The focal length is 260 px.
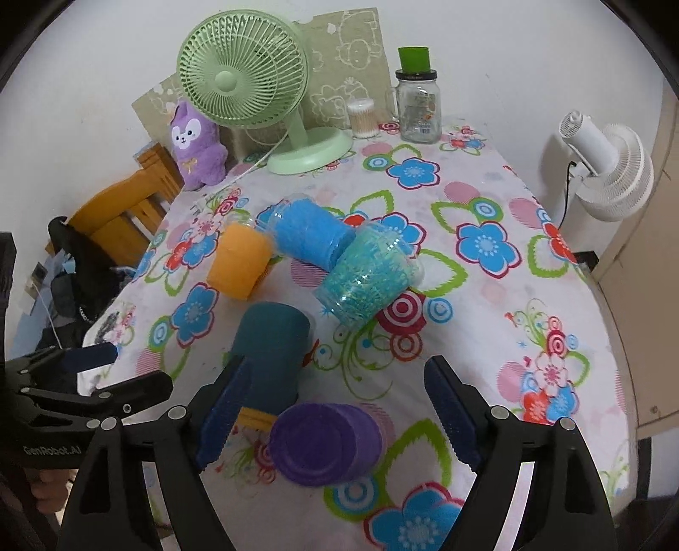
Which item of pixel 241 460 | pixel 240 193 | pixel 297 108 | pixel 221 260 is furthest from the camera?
pixel 240 193

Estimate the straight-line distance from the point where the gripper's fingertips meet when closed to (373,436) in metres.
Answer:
0.079

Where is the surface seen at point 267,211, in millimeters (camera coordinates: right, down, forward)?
(-110, -124, 389)

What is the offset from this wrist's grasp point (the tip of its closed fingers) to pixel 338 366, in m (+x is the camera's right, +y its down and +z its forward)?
(0.000, 0.033, 0.101)

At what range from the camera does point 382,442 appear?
0.597ft

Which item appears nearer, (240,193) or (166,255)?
(166,255)

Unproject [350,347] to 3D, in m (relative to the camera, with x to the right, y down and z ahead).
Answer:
(0.012, 0.053, 0.238)

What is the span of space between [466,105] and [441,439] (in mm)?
651

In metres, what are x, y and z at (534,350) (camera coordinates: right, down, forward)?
(0.183, 0.056, 0.188)

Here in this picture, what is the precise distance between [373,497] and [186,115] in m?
0.705

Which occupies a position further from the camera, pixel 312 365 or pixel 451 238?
pixel 451 238

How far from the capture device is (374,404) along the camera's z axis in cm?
20.4

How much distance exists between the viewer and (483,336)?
21.1cm

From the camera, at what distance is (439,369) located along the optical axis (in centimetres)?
9.9

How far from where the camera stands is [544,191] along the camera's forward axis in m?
0.605

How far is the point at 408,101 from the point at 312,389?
17.91 inches

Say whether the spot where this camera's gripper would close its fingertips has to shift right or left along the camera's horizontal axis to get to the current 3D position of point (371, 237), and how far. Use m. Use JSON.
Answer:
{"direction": "right", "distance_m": 0.028}

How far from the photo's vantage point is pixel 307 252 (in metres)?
0.260

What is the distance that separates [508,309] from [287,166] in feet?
1.375

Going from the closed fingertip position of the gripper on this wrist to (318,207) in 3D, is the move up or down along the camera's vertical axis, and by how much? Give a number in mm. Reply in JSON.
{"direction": "up", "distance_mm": 125}

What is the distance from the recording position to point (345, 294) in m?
0.208

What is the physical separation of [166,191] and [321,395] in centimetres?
67.3

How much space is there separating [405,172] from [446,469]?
386mm

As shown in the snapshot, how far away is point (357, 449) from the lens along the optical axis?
125 mm

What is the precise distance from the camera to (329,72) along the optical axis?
15.80 inches

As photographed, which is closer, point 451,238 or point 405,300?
point 405,300

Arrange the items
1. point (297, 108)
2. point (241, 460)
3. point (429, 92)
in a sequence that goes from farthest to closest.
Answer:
point (297, 108)
point (429, 92)
point (241, 460)
